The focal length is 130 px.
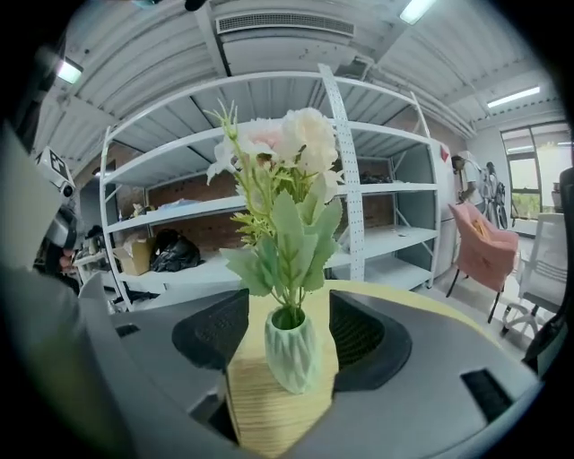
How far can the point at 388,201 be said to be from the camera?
142.9 cm

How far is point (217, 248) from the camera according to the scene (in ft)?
4.452

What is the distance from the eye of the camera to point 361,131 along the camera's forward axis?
77.0cm

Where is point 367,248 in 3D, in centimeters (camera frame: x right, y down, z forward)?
(53.8, 14.5, 83.4)

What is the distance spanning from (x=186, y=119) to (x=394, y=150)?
202.4 centimetres

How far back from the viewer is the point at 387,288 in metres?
0.275

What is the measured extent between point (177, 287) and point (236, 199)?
1.168 meters

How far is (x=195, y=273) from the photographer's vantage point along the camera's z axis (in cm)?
74.5

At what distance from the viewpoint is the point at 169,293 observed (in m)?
0.941

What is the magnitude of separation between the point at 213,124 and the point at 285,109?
0.712m

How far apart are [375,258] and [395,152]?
4.195 feet

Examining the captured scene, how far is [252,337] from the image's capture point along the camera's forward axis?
0.201 meters

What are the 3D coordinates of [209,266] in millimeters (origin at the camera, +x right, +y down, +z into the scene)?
(-552, 278, 859)

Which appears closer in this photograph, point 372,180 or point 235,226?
point 372,180

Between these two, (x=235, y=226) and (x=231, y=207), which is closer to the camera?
(x=231, y=207)

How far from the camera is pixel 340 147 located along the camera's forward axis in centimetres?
70.3

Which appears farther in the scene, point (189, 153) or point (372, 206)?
point (372, 206)
